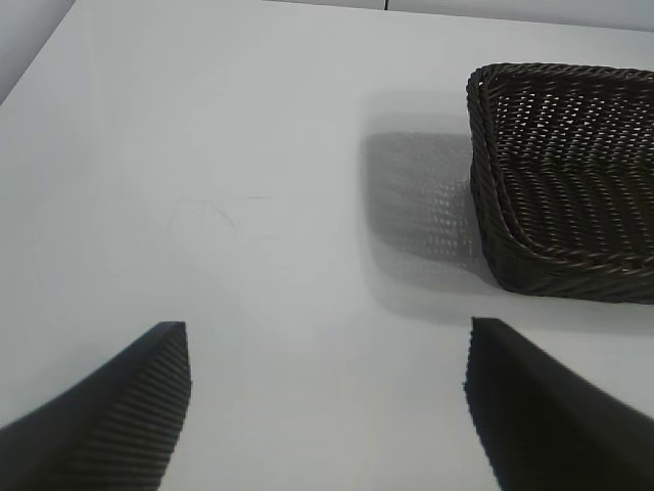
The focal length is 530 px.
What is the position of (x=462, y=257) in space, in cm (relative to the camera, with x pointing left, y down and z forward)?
(-10.7, 2.0, 43.6)

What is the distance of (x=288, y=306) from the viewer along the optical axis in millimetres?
396

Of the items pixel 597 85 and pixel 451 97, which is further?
pixel 451 97

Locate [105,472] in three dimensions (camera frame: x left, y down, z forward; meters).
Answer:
(0.034, 0.036, 0.080)

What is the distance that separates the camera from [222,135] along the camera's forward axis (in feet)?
1.67

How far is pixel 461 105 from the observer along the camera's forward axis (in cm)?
56.2

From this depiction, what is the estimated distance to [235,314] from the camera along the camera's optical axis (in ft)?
1.27

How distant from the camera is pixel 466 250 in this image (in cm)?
44.1

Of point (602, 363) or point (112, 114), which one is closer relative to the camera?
point (602, 363)

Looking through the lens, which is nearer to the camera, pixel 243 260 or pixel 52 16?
pixel 243 260

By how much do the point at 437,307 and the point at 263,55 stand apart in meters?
0.35

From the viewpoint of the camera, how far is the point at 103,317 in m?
0.38

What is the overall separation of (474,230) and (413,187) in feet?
0.23

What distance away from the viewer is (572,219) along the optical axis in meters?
0.45

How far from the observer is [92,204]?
444mm

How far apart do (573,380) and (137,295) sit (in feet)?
1.16

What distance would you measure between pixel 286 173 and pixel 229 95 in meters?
0.12
